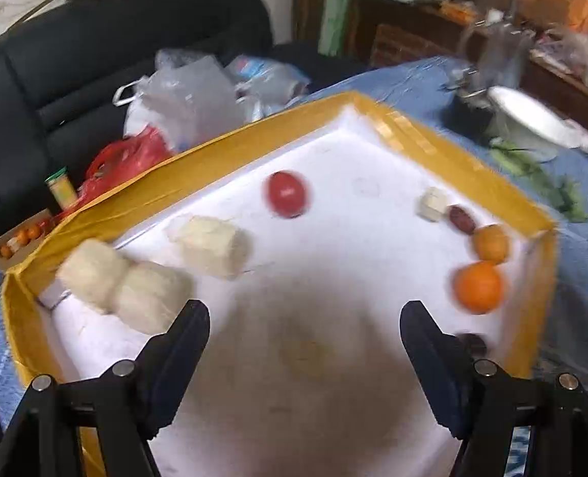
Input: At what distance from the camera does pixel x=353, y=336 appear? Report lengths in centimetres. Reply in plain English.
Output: Along the camera's viewing axis, pixel x=353, y=336 is 16.9 cm out.
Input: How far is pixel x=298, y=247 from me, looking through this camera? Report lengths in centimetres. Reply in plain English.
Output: The range from the camera to pixel x=298, y=247 is 20.3 cm.
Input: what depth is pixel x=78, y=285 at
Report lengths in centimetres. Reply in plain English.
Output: From the viewpoint of this photo, pixel x=78, y=285 is 13.3 cm away.
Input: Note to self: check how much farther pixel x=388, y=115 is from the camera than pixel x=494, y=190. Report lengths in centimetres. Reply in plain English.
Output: Pixel x=388, y=115 sits deeper in the scene than pixel x=494, y=190, by 3.7 cm.
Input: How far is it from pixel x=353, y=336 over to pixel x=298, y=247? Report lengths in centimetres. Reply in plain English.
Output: The real-world distance between pixel x=353, y=336 and pixel x=298, y=247 is approximately 6.7 cm.
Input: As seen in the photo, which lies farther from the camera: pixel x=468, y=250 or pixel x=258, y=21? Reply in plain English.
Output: Between pixel x=468, y=250 and pixel x=258, y=21, the greater distance from the camera belongs to pixel x=258, y=21.
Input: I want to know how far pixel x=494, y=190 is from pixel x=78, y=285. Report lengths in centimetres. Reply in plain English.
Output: Taking depth into account, pixel x=494, y=190 and pixel x=78, y=285 are 30.4 cm apart.
